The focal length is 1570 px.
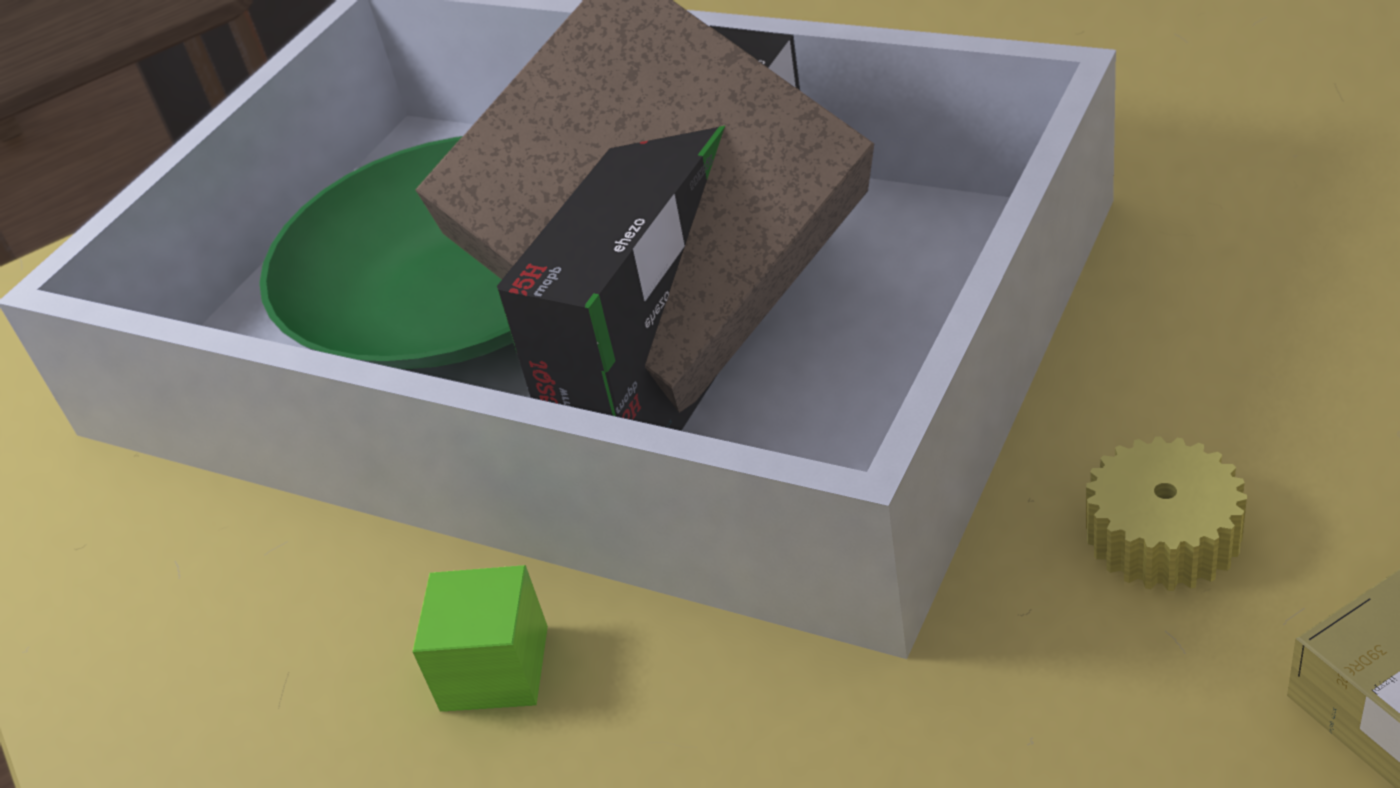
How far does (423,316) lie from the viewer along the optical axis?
2.261 ft

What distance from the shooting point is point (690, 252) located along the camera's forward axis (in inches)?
22.85

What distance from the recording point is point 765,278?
1.905 ft

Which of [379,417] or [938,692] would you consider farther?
[379,417]

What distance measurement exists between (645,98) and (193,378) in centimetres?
20.3

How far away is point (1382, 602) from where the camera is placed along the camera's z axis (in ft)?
1.543

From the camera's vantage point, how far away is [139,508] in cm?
63.8

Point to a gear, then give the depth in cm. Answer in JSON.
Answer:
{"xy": [1165, 513], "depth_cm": 52.1}

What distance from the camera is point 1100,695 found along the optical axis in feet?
1.634

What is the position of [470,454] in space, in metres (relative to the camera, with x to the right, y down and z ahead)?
(-0.081, 0.021, 0.552)

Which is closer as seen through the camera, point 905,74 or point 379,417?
point 379,417

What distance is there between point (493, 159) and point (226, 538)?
183 mm

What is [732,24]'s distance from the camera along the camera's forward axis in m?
0.696

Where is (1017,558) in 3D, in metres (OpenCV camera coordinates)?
(0.110, 0.057, 0.544)

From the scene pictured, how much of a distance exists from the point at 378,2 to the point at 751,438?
1.073 ft

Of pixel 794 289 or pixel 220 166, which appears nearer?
pixel 794 289

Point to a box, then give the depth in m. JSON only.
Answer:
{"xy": [646, 95], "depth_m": 0.597}

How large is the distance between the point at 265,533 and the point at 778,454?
0.762 feet

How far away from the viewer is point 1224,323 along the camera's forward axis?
24.16 inches
